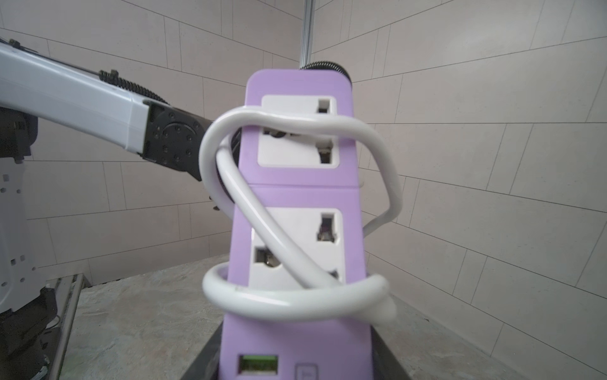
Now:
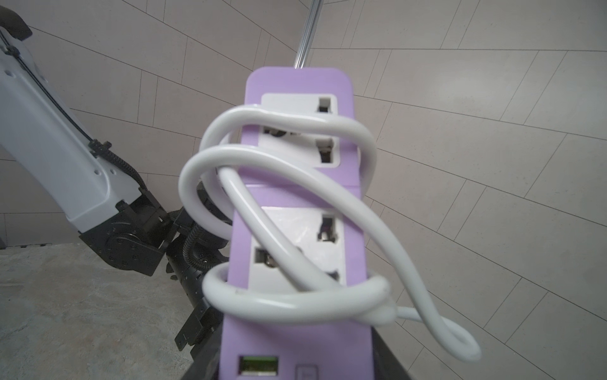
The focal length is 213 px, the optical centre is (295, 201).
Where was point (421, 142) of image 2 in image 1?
[444, 101]
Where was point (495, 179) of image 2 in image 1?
[542, 113]
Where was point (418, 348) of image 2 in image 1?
[496, 325]
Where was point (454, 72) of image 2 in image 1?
[463, 21]
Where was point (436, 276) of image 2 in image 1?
[497, 239]
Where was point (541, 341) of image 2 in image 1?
out of view
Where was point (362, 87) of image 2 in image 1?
[369, 70]
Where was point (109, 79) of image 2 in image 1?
hidden
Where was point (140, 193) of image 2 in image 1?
moved
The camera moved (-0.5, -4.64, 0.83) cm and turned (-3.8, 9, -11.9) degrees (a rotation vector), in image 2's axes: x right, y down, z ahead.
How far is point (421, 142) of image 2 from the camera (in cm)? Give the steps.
In image 1: (444, 101)
Lens distortion: small, but non-square pixels can throw off triangulation
Depth ≈ 54.0 cm
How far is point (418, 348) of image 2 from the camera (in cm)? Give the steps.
In image 1: (496, 325)
Lens distortion: small, but non-square pixels can throw off triangulation
Depth ≈ 53.2 cm
